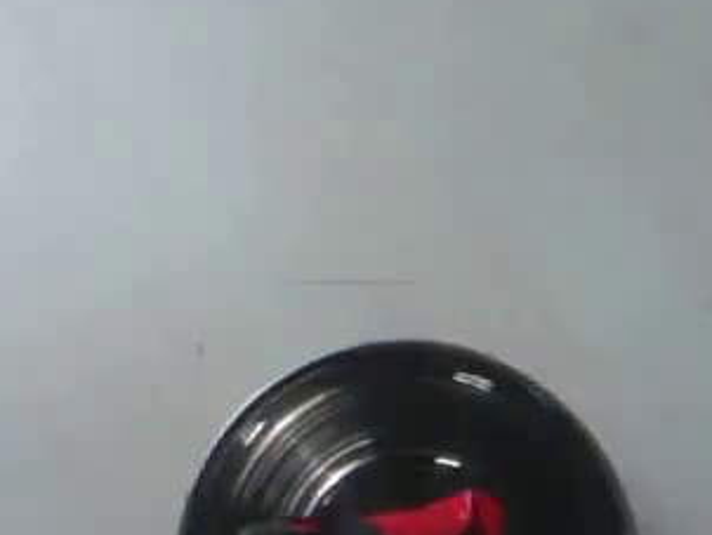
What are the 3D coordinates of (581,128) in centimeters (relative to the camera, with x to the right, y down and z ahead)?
(5.0, -3.1, 26.2)

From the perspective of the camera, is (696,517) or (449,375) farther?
(696,517)

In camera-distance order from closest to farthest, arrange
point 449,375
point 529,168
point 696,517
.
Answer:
point 449,375, point 696,517, point 529,168

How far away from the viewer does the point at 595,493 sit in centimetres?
16.8

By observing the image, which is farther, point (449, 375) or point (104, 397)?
point (104, 397)

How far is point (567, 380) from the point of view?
0.806 feet

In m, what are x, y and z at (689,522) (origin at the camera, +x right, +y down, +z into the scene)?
(0.067, 0.051, 0.235)

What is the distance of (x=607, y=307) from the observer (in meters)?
0.250

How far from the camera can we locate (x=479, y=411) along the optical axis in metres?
0.176

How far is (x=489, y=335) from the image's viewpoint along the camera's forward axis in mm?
250

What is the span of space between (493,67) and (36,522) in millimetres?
143

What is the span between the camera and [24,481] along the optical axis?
24.9cm

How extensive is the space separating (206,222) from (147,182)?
0.018 meters

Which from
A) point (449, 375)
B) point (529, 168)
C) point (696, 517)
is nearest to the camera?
point (449, 375)

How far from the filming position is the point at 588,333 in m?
0.248

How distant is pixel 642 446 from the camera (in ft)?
0.789

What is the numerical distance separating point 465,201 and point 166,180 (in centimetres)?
6.9

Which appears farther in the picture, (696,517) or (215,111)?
(215,111)

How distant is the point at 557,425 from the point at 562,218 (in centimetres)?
9.2

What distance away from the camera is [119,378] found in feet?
0.833

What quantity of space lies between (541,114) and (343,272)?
0.057 meters

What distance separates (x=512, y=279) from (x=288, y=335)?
5.0cm

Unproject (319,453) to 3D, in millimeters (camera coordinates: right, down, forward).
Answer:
(-6, 29, 178)
